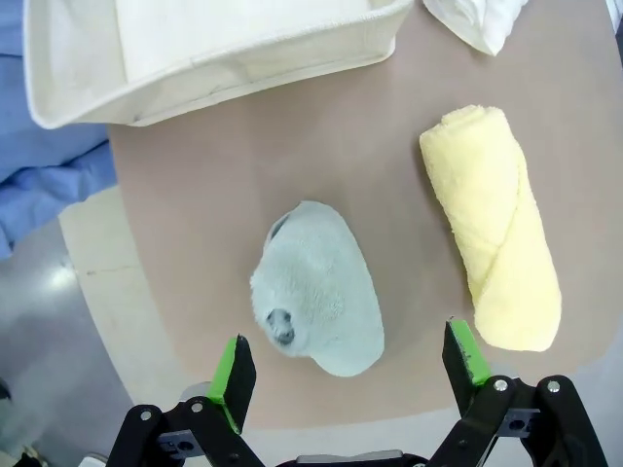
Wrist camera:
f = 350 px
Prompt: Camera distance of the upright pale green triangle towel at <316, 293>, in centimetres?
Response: 18.3 cm

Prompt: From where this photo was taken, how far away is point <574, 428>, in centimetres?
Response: 6.4 cm

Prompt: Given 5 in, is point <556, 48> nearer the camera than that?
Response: no

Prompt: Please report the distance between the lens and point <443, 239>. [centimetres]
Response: 33.5 cm

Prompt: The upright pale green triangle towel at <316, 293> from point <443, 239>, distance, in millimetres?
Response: 201 mm

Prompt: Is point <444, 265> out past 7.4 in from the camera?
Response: yes

